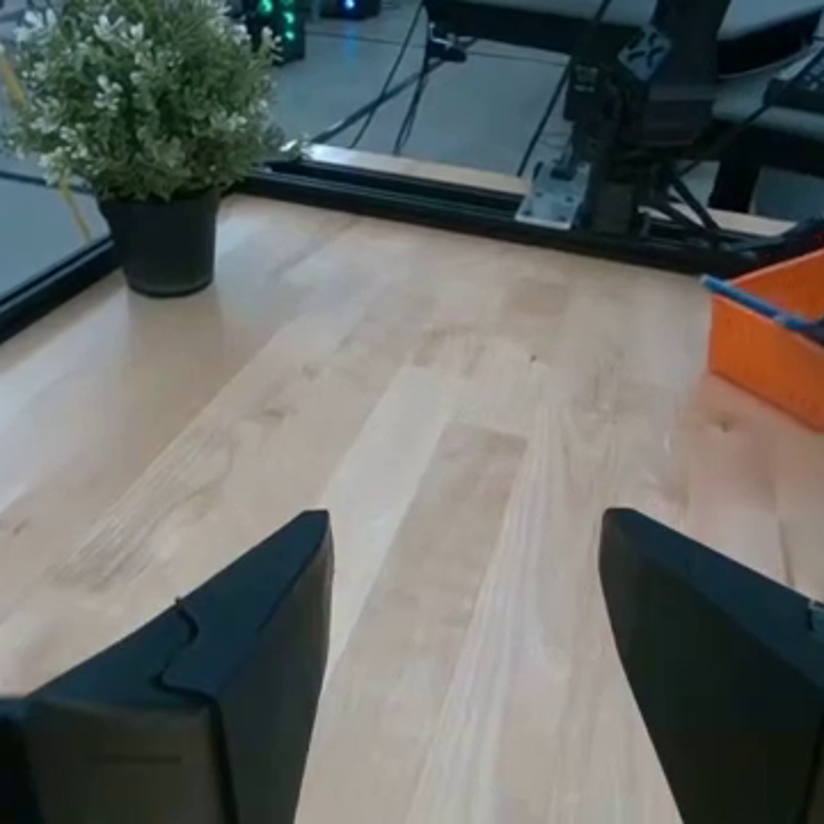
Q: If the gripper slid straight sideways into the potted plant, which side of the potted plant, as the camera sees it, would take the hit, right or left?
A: right
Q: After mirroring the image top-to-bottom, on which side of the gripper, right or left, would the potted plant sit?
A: left
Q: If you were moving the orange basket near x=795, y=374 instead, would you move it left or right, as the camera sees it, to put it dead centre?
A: left
